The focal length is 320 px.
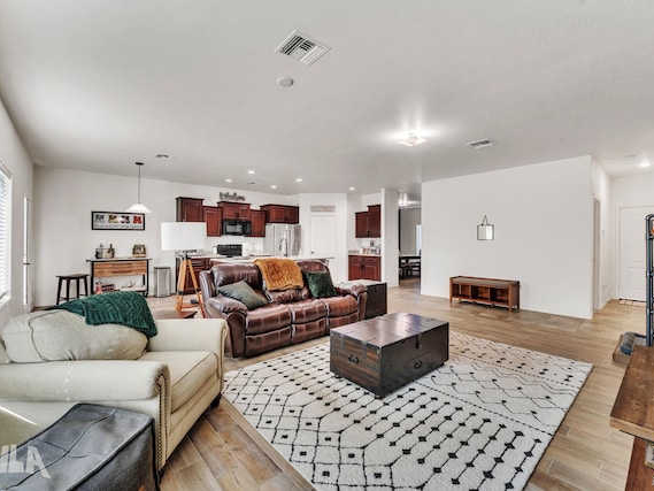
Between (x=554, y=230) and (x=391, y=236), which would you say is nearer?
(x=554, y=230)

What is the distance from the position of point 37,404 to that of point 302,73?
2.65m

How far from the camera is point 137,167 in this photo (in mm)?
6048

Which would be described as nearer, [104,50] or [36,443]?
[36,443]

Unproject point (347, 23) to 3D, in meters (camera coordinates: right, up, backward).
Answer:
(0.13, 1.36, -1.94)

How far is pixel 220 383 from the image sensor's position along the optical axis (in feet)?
7.97

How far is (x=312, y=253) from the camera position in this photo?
9125 millimetres

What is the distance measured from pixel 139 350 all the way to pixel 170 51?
2.07 metres

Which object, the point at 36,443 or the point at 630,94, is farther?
the point at 630,94

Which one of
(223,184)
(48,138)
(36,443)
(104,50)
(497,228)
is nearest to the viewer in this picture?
(36,443)

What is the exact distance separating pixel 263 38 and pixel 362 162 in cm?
351

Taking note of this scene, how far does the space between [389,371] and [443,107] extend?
2557 millimetres

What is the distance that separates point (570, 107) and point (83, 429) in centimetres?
441

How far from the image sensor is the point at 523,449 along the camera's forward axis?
1.87 m

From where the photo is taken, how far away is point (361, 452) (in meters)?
1.88

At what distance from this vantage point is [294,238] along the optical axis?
29.4 feet

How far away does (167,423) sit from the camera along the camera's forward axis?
1.69m

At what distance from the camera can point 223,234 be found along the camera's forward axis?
26.9 feet

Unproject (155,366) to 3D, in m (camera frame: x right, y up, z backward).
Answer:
(-0.85, -0.60, -1.61)

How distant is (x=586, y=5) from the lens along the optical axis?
1.73 meters

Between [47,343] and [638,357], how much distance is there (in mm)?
3096

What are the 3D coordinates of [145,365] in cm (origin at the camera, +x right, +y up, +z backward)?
(-91, -60, -163)

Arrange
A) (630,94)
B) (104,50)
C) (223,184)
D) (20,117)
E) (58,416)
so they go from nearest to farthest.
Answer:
(58,416), (104,50), (630,94), (20,117), (223,184)
